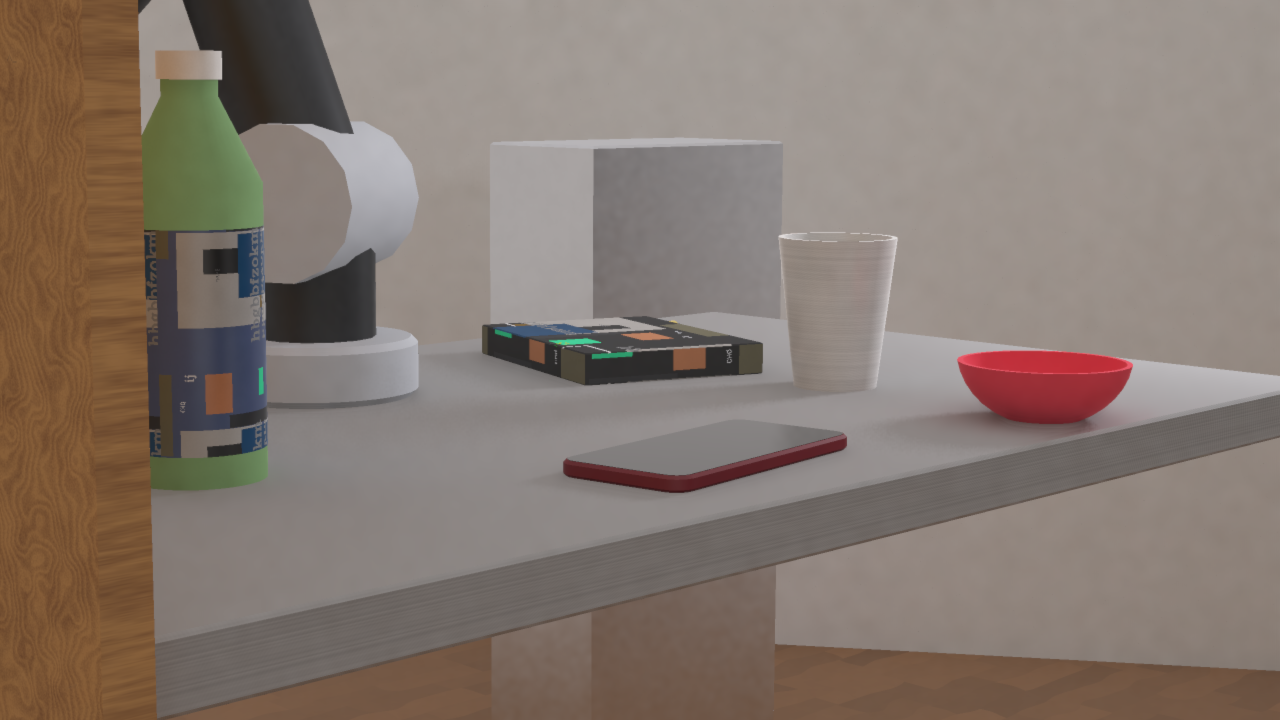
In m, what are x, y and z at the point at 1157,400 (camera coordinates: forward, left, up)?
(1.215, -0.308, -0.024)

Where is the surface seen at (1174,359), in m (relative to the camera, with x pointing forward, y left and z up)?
(3.743, -0.982, 0.001)

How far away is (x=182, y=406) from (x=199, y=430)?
0.013 meters

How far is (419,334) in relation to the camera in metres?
3.980

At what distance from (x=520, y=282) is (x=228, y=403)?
208.5 cm

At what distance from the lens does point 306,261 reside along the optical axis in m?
1.154

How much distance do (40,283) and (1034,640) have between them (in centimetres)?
337.2

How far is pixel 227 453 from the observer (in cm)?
93.6

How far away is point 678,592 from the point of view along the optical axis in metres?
3.105

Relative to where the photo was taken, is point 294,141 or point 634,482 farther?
point 294,141

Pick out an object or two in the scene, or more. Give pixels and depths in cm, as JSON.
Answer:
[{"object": "bottle", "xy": [202, 285], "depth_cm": 92.0}, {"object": "cup", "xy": [836, 307], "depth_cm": 122.6}]

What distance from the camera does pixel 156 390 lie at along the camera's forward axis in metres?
0.927

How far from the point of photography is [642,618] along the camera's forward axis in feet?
10.015

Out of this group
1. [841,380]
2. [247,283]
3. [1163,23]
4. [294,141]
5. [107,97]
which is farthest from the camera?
[1163,23]

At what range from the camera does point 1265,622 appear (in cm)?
377.9

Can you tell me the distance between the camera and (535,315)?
2.997m

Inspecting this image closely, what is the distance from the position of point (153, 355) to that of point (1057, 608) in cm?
312.0

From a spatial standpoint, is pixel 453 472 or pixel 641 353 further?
pixel 641 353
